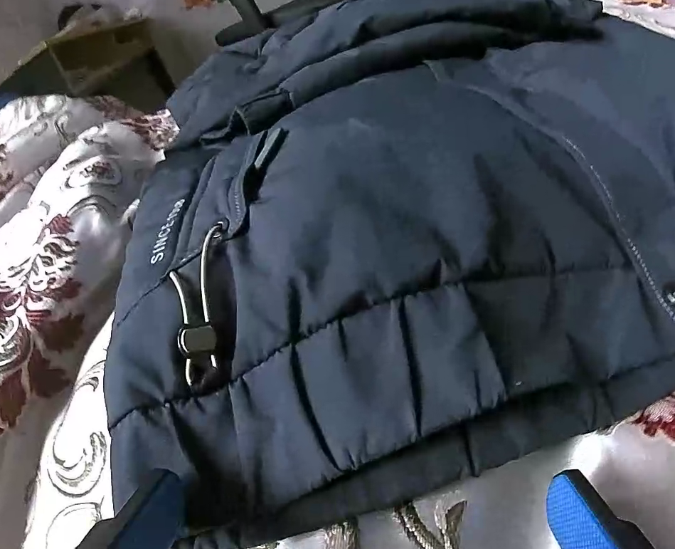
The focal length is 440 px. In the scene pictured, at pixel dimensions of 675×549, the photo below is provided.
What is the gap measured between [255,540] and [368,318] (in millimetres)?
64

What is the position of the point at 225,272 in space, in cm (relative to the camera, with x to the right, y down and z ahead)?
(-3.3, -0.1, 12.7)

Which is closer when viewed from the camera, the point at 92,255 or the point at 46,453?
the point at 46,453

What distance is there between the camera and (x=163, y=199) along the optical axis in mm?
218

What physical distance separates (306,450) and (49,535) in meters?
0.141

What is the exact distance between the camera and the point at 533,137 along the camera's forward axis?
0.542 feet

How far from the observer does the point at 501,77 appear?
278 mm

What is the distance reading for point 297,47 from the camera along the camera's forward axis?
34.3 cm

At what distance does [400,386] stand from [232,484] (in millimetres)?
47

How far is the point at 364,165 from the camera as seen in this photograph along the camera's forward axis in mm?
141

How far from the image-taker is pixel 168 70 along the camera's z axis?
172.9 cm

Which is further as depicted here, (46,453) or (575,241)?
(46,453)

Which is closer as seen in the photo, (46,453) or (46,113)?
(46,453)

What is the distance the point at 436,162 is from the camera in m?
0.139

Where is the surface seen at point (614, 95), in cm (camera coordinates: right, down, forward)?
(16.5, -11.8, 21.2)

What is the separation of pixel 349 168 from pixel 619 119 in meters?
0.174

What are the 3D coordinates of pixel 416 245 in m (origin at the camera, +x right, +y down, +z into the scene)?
(0.021, -0.008, 0.118)

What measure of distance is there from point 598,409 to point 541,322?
3.5 cm

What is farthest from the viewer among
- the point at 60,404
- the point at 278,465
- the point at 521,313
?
the point at 60,404

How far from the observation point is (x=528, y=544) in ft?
0.298

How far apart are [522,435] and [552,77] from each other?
0.256 meters

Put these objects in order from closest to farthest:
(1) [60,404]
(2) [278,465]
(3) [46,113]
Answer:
(2) [278,465] < (1) [60,404] < (3) [46,113]

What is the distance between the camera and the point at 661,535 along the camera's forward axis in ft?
0.261
